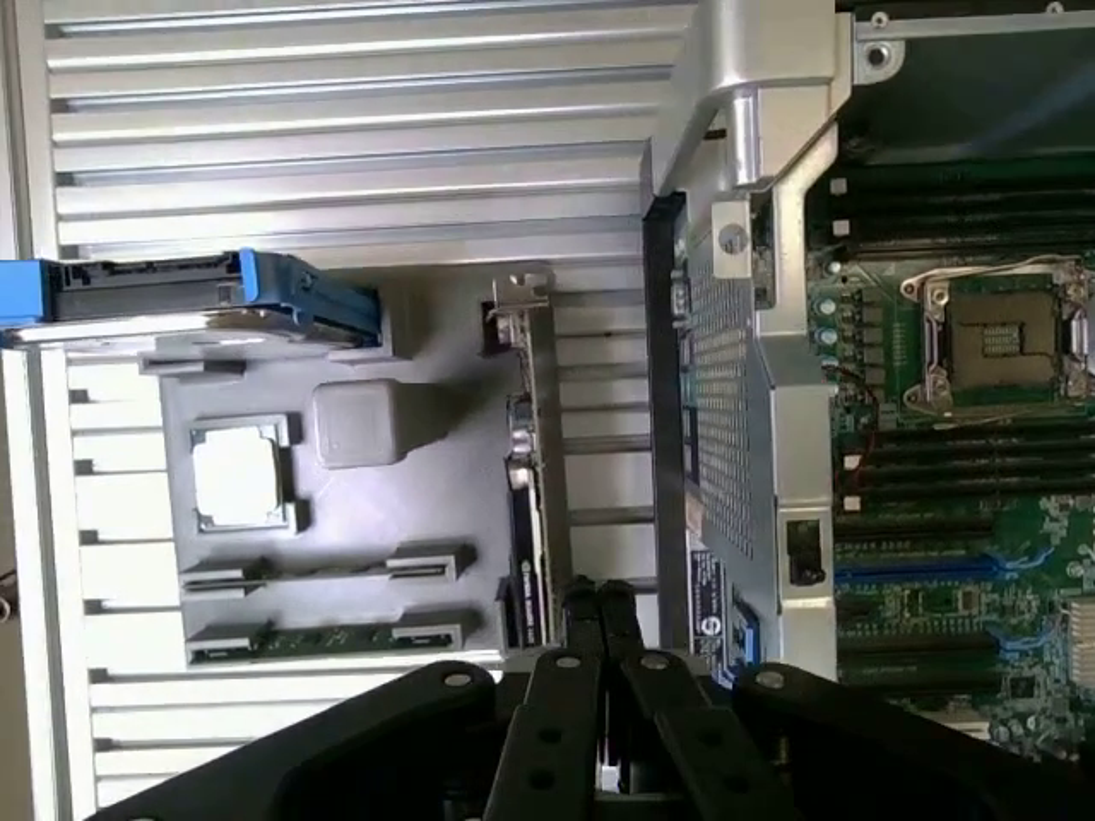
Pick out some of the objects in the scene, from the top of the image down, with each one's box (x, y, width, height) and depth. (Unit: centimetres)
1. blue hard drive caddy: [0, 250, 382, 97], 20.9 cm
2. green motherboard: [809, 255, 286, 503], 34.0 cm
3. gray foam tray: [163, 272, 357, 378], 36.1 cm
4. gray plastic block: [313, 380, 134, 89], 22.4 cm

